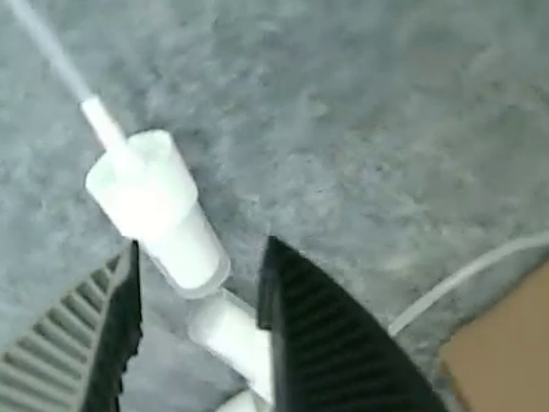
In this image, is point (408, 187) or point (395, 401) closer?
point (395, 401)

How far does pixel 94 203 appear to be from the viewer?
16.9 cm

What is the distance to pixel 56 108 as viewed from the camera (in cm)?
15.4

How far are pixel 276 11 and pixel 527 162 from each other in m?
0.074

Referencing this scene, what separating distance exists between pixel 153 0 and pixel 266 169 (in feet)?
0.167

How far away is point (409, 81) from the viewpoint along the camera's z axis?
152mm

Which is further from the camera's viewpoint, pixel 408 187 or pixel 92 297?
pixel 408 187

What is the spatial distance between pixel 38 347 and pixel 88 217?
0.249 ft

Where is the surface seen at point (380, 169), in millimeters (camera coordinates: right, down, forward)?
(27, -9, 164)

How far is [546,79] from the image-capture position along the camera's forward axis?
6.03 inches

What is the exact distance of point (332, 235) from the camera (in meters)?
0.177

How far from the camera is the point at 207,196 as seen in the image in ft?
0.548

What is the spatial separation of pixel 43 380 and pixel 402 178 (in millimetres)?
106

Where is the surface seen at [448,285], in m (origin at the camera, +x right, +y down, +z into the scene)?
(0.049, 0.022, 0.184)

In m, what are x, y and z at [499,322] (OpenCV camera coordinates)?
(0.063, 0.033, 0.184)

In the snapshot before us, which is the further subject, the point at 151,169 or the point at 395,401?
the point at 151,169

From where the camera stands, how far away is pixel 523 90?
0.154 m

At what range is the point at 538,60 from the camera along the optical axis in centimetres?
15.1

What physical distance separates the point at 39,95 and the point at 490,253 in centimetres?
12.7

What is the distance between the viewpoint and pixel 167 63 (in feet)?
0.483
